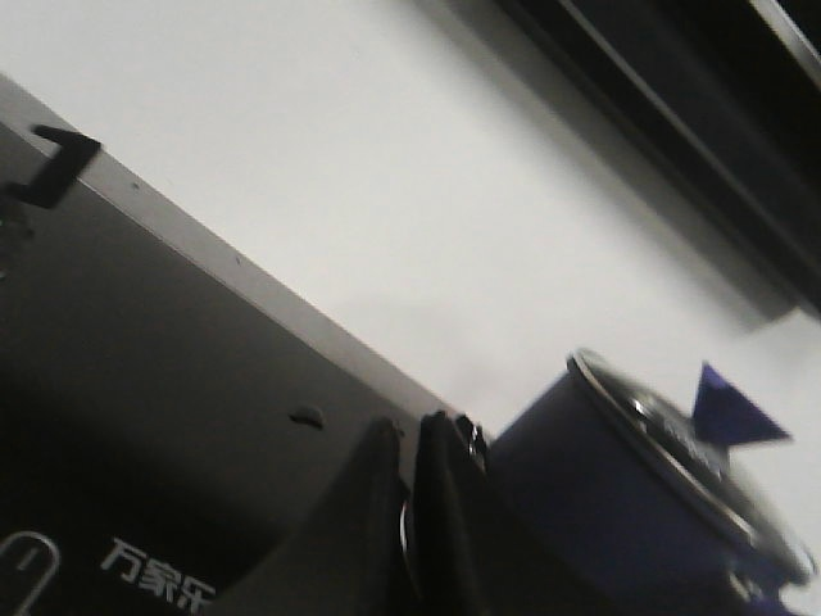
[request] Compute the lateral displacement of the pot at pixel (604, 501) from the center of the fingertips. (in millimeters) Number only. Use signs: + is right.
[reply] 95
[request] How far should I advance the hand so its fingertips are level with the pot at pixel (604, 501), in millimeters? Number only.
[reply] 149
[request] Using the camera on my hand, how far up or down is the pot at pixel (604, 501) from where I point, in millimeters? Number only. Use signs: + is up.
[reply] -132
